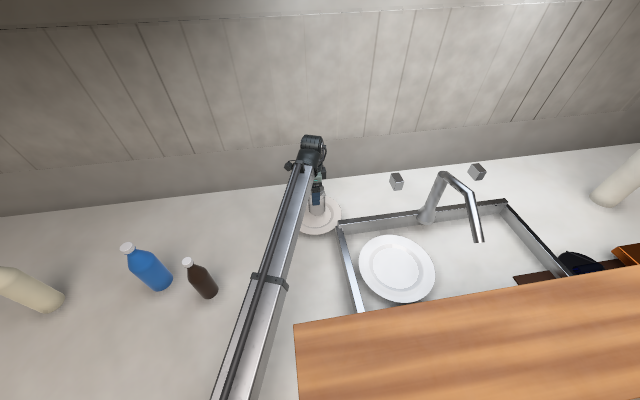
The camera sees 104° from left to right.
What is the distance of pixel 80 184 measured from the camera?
4.391 ft

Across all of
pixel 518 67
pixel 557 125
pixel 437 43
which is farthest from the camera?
pixel 557 125

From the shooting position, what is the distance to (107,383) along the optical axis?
2.191ft

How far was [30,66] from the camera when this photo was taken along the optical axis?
93.8 cm

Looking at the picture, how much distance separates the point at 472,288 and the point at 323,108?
979mm

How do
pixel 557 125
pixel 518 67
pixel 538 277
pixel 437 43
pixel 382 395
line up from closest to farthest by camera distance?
1. pixel 382 395
2. pixel 538 277
3. pixel 437 43
4. pixel 518 67
5. pixel 557 125

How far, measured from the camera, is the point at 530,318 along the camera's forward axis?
0.437 metres

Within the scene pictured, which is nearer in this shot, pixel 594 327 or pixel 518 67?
pixel 594 327

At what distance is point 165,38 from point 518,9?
1433mm

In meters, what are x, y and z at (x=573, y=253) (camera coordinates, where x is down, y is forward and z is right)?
(0.192, 0.903, 0.908)

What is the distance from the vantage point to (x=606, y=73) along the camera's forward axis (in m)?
1.357

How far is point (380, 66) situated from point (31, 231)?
1617mm

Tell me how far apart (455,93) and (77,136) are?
182.9cm

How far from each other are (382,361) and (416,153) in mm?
1376

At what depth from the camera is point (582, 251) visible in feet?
3.032

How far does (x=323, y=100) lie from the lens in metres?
1.213

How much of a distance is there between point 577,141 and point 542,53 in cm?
89.0

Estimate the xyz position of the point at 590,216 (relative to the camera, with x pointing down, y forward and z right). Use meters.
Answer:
(0.068, 1.036, 1.112)

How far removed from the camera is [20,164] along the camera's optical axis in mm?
1202

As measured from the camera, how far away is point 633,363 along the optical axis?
390mm

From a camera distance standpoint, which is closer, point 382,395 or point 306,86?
point 382,395

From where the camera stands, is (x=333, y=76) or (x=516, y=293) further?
(x=333, y=76)

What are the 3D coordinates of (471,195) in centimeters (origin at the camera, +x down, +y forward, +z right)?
(-1.3, 70.1, 42.1)
